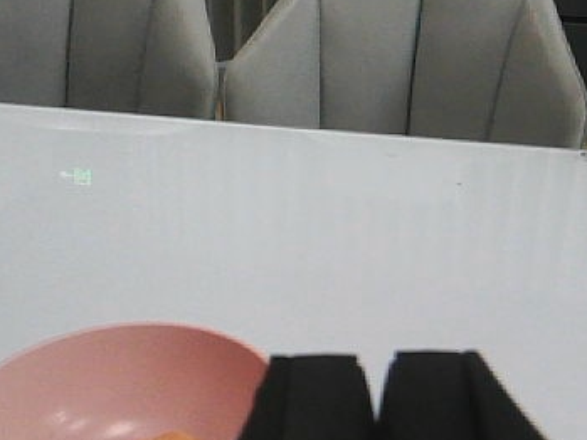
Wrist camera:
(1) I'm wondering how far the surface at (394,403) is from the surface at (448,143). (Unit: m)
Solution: 0.765
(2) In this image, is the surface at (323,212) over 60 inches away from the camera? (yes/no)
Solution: No
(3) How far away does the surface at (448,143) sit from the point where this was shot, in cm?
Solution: 84.5
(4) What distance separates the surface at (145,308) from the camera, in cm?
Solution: 53.8
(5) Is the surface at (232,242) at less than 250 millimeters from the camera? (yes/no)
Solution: No
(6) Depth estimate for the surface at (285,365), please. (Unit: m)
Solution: 0.107
